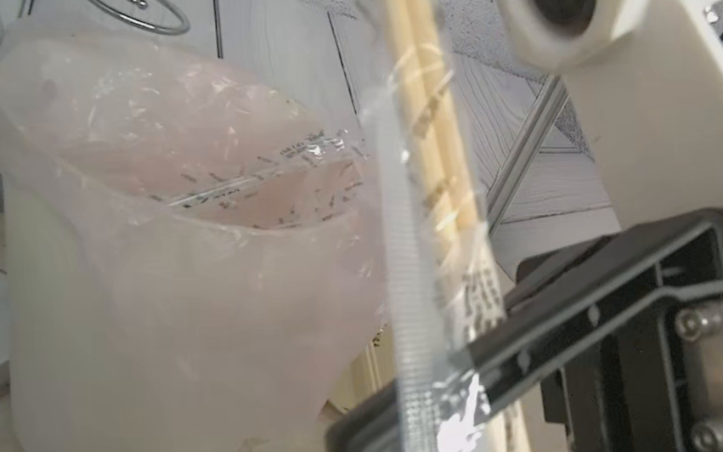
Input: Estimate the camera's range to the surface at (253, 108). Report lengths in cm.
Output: 45.4cm
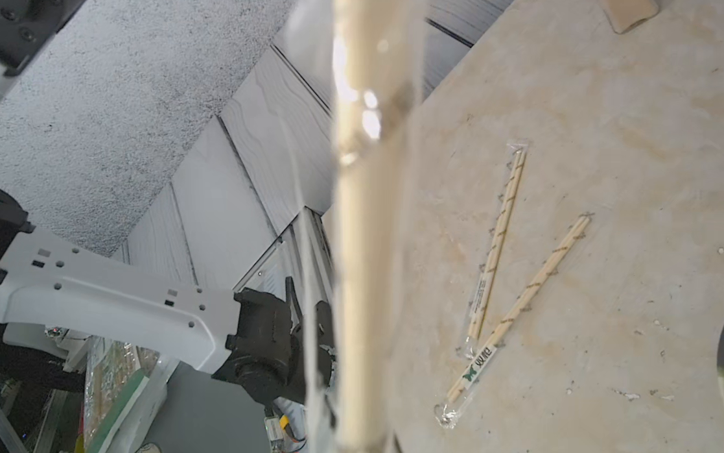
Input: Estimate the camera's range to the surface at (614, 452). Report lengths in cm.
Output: 30.2cm
